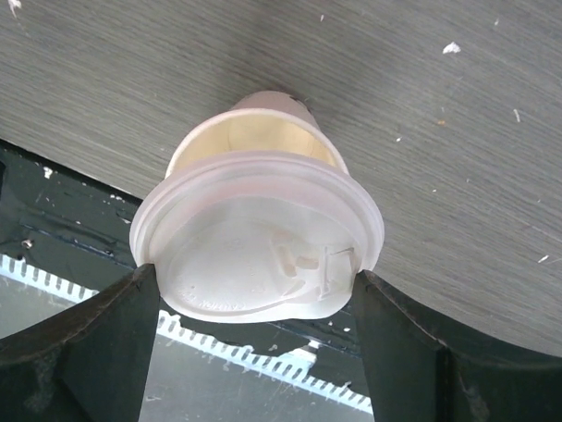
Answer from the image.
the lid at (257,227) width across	3.5 in.
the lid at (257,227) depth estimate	5.2 in.
